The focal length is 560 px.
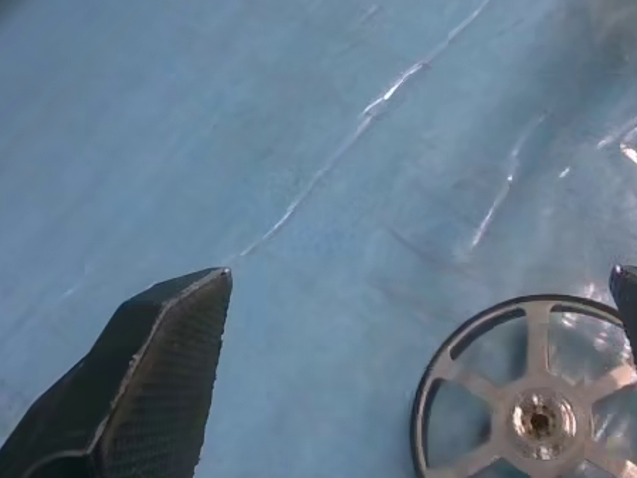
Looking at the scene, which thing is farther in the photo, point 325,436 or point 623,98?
point 623,98

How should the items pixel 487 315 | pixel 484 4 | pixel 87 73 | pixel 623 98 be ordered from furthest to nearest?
pixel 87 73 → pixel 484 4 → pixel 623 98 → pixel 487 315

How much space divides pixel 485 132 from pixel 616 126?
52mm

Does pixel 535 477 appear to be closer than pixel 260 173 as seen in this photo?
Yes

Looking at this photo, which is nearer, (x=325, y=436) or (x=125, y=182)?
(x=325, y=436)

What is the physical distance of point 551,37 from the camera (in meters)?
0.25

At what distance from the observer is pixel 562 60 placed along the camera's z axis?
9.38 inches

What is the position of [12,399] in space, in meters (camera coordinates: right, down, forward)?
(-0.126, 0.066, 0.237)

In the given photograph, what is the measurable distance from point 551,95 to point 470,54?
0.04m

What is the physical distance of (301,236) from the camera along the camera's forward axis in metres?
0.23

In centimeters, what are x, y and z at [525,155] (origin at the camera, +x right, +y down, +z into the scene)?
(8.6, -3.4, 22.4)

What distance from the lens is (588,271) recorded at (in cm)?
19.8

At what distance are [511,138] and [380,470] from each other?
0.14 metres

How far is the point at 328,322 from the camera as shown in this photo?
217 mm

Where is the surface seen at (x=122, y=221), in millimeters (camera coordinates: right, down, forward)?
(-89, -8, 261)

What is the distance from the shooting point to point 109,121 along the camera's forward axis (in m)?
0.29

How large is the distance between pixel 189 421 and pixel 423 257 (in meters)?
0.15

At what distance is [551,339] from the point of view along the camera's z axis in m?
0.19

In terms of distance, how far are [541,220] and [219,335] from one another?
0.507 ft

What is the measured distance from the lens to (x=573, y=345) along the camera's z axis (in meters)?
0.19

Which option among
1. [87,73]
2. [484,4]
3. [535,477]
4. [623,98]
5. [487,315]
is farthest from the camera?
[87,73]

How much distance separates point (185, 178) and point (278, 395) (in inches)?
4.40

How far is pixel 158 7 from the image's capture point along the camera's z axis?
31.7 cm
